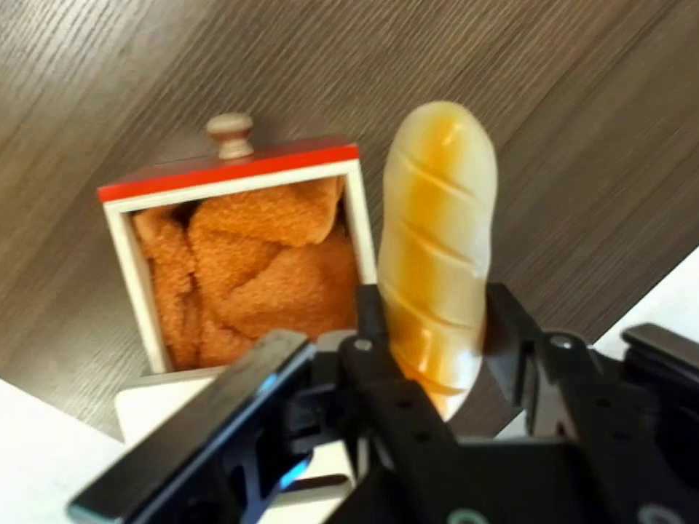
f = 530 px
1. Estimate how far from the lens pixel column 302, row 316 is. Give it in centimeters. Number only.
26.8
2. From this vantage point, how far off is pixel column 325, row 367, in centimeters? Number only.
12.5
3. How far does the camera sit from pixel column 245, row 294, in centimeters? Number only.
26.4
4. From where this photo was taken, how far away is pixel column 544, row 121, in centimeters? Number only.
33.0
